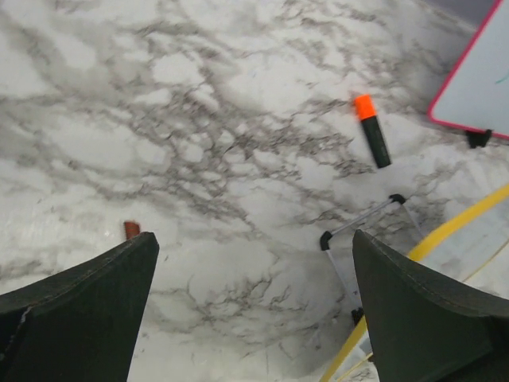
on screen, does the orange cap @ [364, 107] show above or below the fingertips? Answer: The orange cap @ [364, 107] appears above the fingertips in the image.
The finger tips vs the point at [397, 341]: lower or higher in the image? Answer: In the image, the finger tips appear higher than the point at [397, 341].
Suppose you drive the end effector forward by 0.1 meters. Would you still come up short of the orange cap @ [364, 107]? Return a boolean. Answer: True
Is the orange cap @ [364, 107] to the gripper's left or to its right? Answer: That's right.
